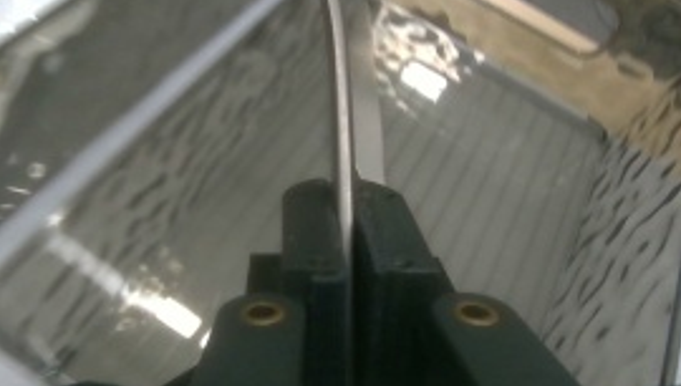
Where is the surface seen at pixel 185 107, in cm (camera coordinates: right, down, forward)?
(-4.7, -2.6, 16.0)

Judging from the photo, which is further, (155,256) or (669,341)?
(155,256)

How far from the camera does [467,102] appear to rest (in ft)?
0.975

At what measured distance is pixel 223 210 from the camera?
0.741 feet

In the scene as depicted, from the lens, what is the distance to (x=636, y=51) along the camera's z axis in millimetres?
275

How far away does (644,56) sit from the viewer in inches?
10.81

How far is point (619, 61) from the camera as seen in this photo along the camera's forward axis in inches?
11.11

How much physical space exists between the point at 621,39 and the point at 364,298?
9.88 inches

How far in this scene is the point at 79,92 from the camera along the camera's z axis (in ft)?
0.633

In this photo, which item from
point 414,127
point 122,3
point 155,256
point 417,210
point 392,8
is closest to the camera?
point 122,3

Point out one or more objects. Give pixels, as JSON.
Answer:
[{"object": "fork", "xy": [336, 36]}]

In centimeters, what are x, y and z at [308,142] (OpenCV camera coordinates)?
(-1.5, -2.4, 25.6)

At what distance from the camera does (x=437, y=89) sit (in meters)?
0.295

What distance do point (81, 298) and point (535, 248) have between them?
19.5 cm

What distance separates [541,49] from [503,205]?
0.091 m

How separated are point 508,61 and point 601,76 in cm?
4.7

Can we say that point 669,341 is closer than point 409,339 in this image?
No

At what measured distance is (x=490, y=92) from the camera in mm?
305
